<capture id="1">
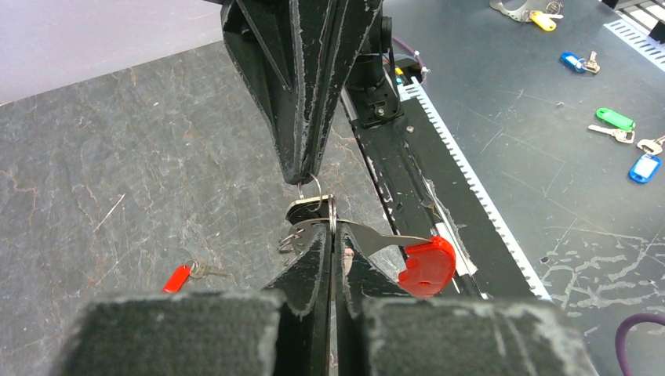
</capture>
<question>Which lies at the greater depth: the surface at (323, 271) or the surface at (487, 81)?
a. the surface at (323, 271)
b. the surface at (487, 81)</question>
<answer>b</answer>
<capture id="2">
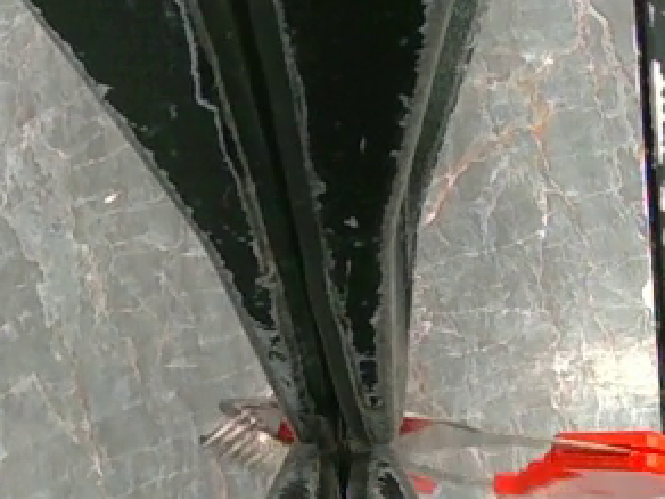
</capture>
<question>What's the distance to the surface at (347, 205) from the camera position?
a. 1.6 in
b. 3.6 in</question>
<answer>b</answer>
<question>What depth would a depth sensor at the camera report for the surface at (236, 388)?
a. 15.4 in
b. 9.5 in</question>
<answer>a</answer>
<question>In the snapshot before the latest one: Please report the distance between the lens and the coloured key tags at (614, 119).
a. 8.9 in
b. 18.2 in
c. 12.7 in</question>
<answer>b</answer>
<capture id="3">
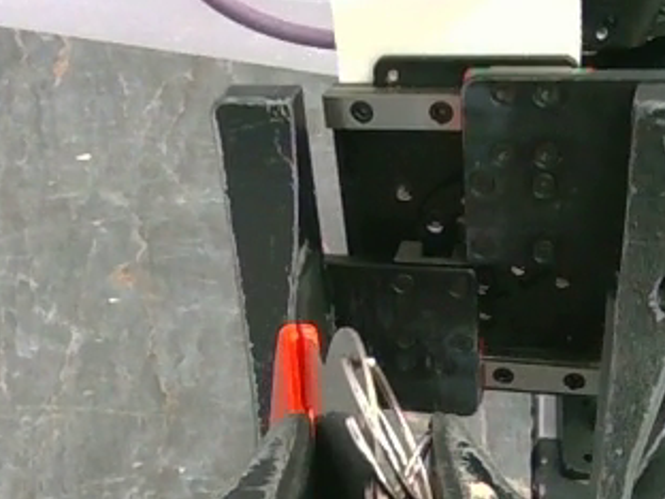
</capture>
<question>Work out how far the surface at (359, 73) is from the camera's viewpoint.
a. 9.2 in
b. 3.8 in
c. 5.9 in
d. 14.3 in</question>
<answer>a</answer>
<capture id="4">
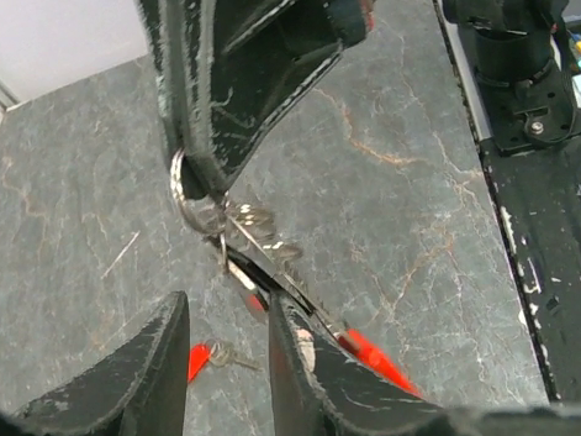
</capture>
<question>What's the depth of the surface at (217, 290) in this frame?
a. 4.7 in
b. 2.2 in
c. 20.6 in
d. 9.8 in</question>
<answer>c</answer>
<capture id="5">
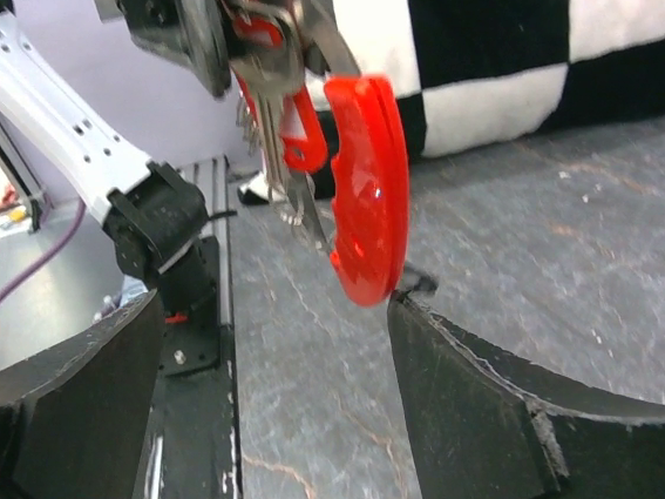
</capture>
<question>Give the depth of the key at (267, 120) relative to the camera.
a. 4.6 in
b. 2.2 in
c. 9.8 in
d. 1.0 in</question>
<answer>a</answer>
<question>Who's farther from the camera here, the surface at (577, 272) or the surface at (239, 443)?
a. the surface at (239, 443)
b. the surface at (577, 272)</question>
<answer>b</answer>
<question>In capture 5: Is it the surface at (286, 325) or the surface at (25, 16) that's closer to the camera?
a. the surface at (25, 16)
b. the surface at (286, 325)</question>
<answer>b</answer>
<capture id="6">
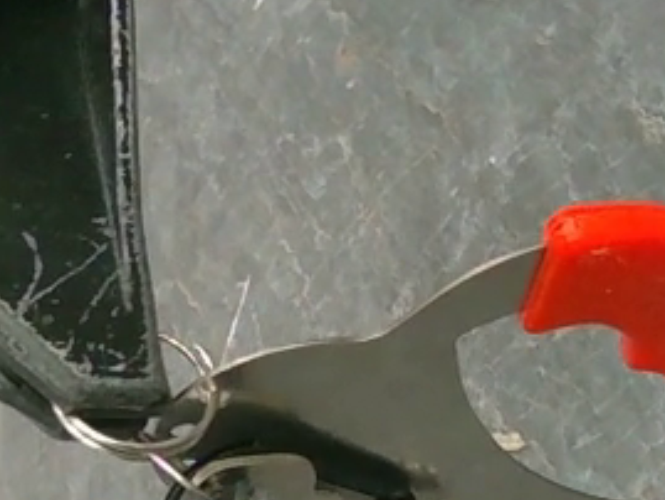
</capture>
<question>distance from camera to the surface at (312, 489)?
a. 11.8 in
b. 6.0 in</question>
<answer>b</answer>
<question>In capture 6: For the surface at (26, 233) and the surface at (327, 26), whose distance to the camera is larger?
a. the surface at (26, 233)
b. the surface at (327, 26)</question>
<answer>b</answer>
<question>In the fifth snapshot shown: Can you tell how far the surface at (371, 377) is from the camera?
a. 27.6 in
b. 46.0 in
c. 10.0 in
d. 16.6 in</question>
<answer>d</answer>
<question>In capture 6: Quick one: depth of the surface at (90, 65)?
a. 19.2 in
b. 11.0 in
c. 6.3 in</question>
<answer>c</answer>
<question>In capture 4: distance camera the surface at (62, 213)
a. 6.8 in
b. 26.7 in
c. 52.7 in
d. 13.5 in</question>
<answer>b</answer>
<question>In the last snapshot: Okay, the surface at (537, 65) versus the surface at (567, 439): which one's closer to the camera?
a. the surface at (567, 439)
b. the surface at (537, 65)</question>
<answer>a</answer>
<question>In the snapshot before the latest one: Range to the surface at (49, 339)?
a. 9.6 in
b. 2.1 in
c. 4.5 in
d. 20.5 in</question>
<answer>d</answer>
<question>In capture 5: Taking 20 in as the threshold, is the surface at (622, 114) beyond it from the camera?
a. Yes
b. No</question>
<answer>a</answer>
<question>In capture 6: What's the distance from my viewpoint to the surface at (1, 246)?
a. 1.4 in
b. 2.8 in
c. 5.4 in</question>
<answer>c</answer>
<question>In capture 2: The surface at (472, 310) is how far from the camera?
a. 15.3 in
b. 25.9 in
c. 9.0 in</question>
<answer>a</answer>
